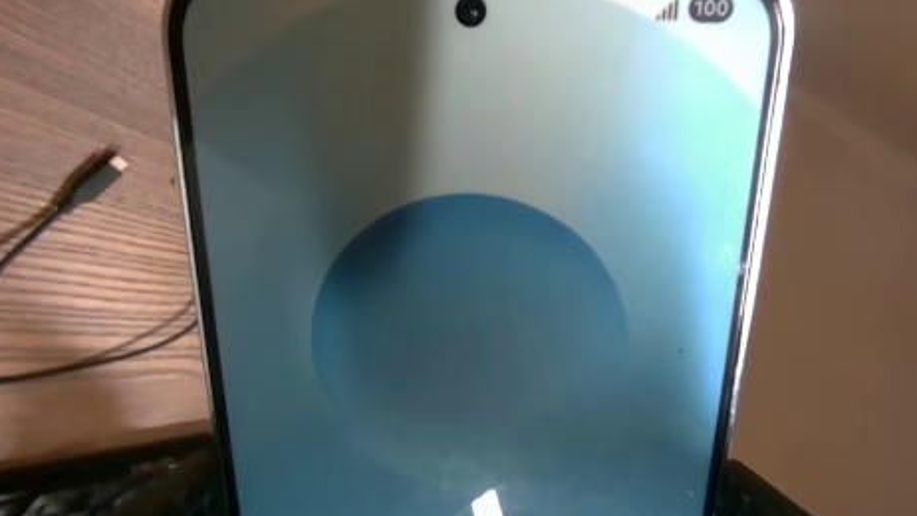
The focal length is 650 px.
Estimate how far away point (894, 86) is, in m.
0.734
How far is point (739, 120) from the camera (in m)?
0.074
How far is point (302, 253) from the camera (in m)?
0.080
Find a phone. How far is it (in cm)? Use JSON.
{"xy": [477, 129], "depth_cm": 7.5}
